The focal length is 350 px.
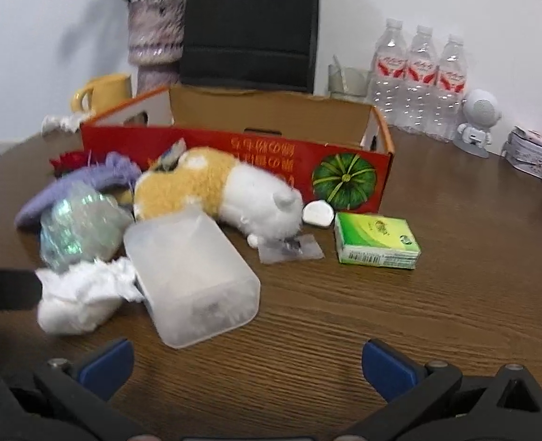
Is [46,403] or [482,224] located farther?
[482,224]

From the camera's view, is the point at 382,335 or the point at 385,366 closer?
the point at 385,366

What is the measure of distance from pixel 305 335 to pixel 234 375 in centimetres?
5.3

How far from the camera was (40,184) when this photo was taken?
14.74 inches

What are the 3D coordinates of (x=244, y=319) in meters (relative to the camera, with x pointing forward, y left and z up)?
(0.210, 0.016, -0.060)

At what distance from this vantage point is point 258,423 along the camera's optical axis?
158 mm

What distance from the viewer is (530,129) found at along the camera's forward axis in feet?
2.020

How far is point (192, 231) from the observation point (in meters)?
0.227

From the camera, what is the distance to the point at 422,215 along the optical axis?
1.193 feet

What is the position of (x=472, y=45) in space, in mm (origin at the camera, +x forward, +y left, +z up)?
(579, -420, 375)

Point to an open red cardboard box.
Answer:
[299, 163]

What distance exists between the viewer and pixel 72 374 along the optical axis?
0.257 ft

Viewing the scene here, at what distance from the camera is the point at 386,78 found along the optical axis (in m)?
0.623

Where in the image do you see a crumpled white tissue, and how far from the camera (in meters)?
(83,295), 0.181 meters

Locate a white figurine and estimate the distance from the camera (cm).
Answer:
[477,120], 59.5 cm

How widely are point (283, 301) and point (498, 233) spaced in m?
0.284

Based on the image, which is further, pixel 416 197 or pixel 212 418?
pixel 416 197

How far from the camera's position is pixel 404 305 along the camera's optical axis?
0.788 ft

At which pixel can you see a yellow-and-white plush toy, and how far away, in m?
[220,191], 0.284 m

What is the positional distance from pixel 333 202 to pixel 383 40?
1.537 feet

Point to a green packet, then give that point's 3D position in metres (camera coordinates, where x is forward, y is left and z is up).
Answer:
(376, 241), at (0.272, -0.084, -0.016)

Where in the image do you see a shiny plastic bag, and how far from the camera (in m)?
(78, 224), 0.227 m

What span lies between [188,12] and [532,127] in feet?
2.522
